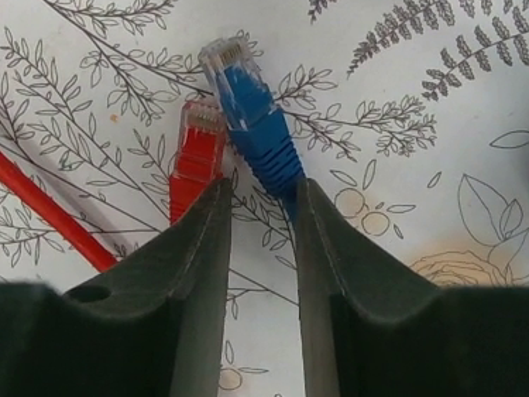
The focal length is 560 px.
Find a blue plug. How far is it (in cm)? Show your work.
Location: (247, 116)
Edge pixels: (230, 140), (286, 119)
Apparent span = sqrt((286 - 230)^2 + (140 - 119)^2) = 60 px
Real span: about 1.5 cm
Depth = focal length * real span / apparent span = 560 * 1.5 / 60 = 14.0 cm
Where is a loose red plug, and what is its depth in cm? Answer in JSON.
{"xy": [199, 149], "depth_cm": 14.7}
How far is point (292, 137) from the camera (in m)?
0.158
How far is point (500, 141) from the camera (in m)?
0.156
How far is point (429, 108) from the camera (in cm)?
15.4
